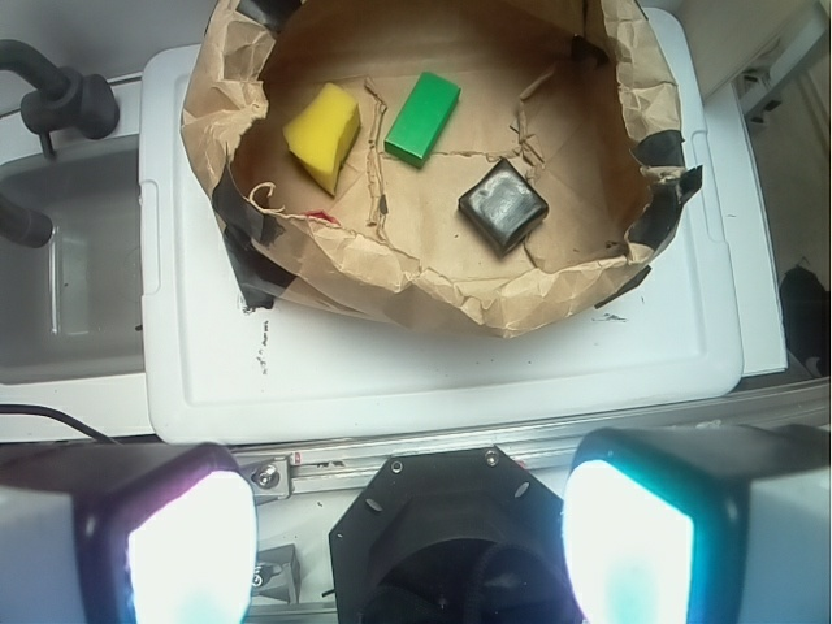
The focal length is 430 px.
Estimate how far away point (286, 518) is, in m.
0.276
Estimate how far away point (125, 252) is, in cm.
31.0
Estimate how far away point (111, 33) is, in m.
0.296
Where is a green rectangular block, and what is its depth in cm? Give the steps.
Location: (414, 133)
Edge pixels: (400, 159), (444, 78)
Size in the image = √((444 - 400)² + (159 - 78)²) = 92 px
Actual size ≈ 6.5 cm
Distance = focal length · actual size / size in the image = 430 · 6.5 / 92 = 30.4 cm
